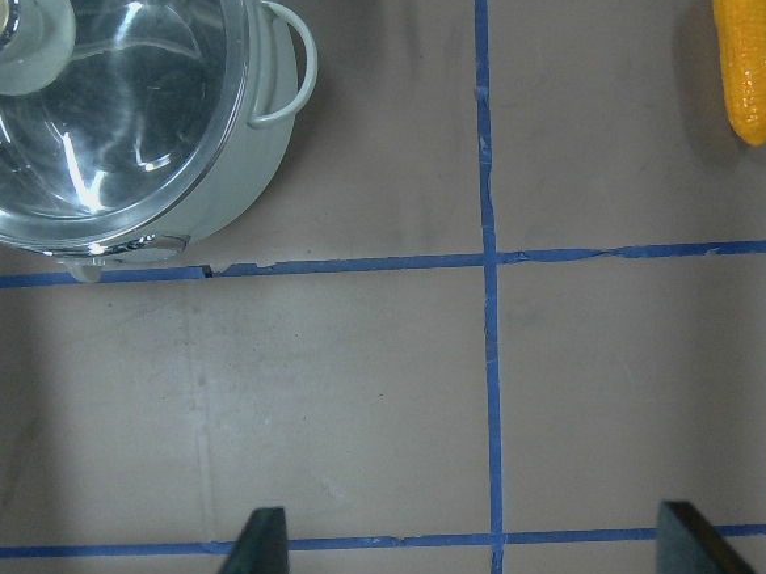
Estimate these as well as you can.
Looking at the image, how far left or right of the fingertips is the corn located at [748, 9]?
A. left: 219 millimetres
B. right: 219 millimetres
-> B. right: 219 millimetres
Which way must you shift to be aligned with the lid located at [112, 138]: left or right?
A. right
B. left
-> B. left
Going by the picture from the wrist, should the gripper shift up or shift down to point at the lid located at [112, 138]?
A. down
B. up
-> B. up
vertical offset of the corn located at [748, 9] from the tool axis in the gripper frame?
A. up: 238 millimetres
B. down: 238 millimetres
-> A. up: 238 millimetres
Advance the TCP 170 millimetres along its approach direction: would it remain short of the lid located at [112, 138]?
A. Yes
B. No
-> A. Yes
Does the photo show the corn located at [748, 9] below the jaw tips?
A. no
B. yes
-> A. no
